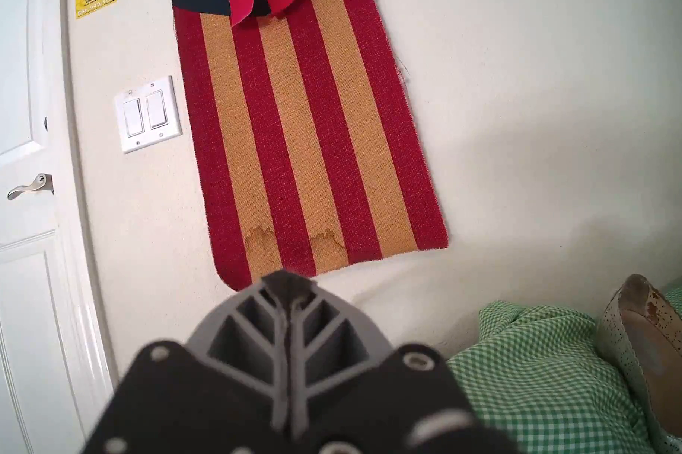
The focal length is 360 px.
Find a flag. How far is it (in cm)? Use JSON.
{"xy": [316, 181], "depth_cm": 55.2}
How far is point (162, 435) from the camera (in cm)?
5.7
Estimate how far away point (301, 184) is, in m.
0.555
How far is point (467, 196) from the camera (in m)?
0.511
